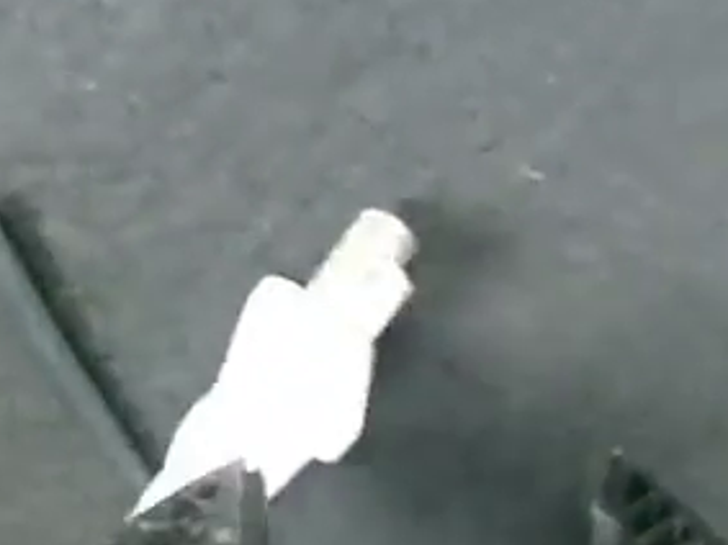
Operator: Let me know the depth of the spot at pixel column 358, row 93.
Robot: 0.125 m.
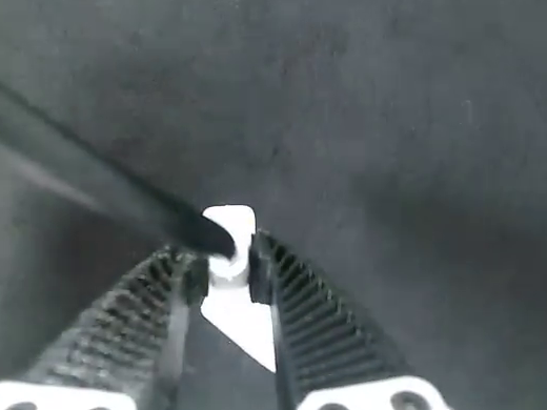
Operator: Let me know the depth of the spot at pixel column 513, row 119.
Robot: 0.194 m.
